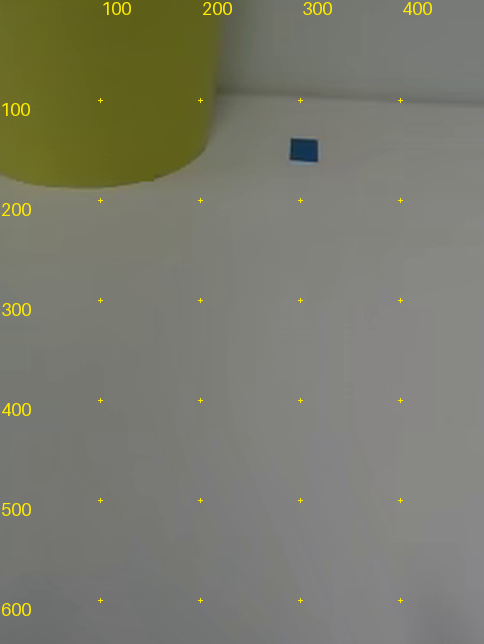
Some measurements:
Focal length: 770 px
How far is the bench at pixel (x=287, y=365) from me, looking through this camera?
About 32.5 centimetres.
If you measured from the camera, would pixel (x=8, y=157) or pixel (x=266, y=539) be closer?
Pixel (x=266, y=539).
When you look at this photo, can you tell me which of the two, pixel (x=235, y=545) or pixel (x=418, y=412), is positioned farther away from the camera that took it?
Pixel (x=418, y=412).
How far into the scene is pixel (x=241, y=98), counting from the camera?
About 58.3 centimetres.
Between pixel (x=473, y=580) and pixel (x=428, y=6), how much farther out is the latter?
About 31.1 centimetres.
